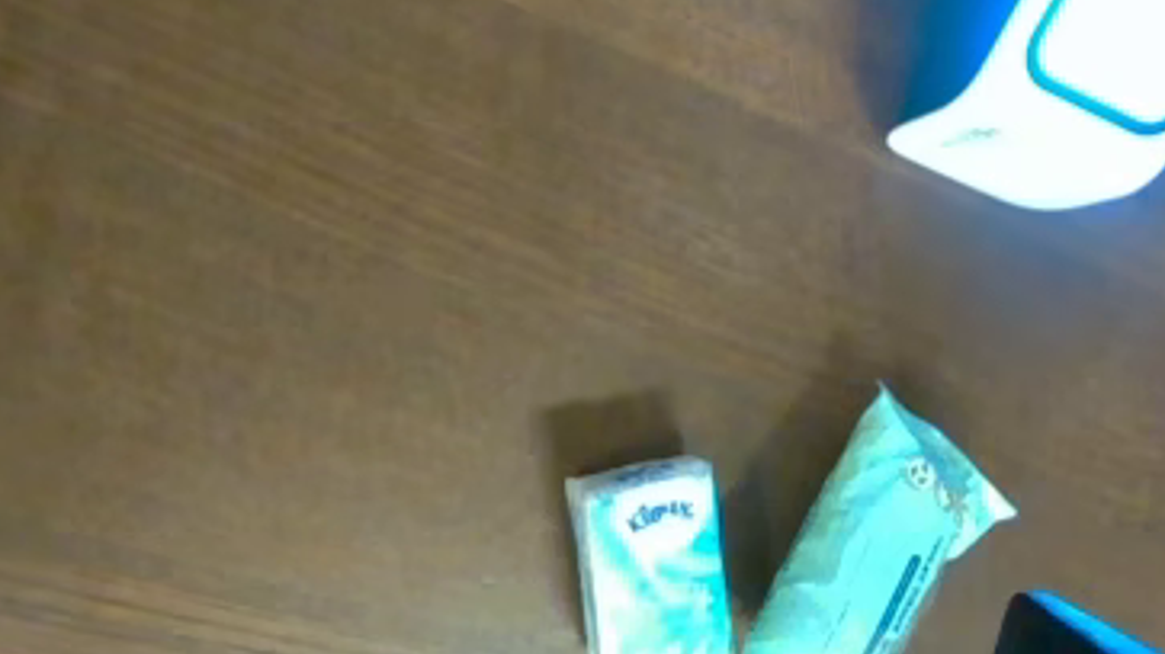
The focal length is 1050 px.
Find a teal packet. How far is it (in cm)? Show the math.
Pixel: (906, 511)
Opposite edges: (802, 530), (917, 617)
Apparent size = √((917 − 802)² + (617 − 530)²) = 144 px
Real size ≈ 5.3 cm
Depth = focal length × real size ÷ apparent size = 1050 × 5.3 ÷ 144 = 38.6 cm
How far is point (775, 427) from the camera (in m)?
0.424
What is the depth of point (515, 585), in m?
0.401
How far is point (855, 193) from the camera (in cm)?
42.8
